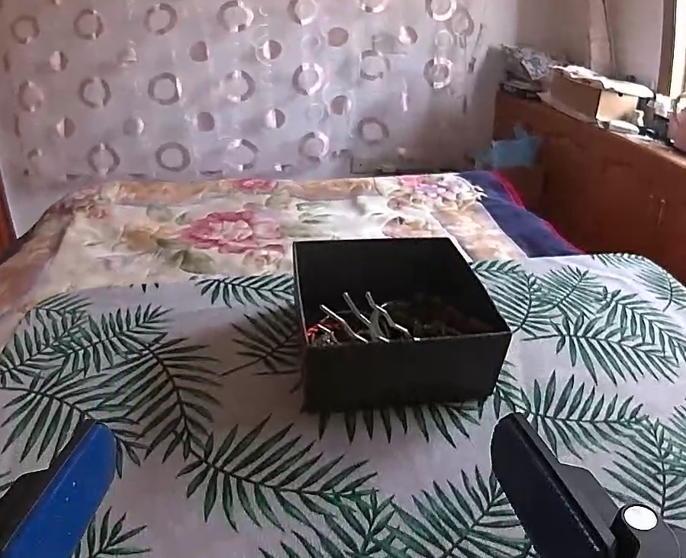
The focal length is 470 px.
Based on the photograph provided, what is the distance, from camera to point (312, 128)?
2.089 m

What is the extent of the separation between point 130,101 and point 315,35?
2.854 feet

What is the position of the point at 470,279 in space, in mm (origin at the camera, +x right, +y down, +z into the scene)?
(93, 0, 332)

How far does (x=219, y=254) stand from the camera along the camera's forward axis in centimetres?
104.1

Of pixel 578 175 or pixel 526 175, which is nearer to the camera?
pixel 578 175

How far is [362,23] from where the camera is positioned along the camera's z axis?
6.157 ft

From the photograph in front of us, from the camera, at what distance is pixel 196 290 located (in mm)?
401

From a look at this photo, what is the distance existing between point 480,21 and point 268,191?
1435mm

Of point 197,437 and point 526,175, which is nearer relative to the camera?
point 197,437

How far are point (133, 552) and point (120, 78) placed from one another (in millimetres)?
2059

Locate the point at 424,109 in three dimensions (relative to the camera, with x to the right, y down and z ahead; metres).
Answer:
(0.398, -0.804, 2.115)

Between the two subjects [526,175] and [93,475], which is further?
[526,175]

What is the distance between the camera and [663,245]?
4.259 feet

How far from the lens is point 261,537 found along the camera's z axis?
0.684ft

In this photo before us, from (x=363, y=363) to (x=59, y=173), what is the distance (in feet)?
7.092

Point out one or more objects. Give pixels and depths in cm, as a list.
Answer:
- palm-leaf cloth [306, 533]: 21.2 cm
- black open box [401, 373]: 27.4 cm
- floral quilt [245, 220]: 124.2 cm

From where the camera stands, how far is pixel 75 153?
1856 mm

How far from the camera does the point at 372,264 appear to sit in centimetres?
36.8
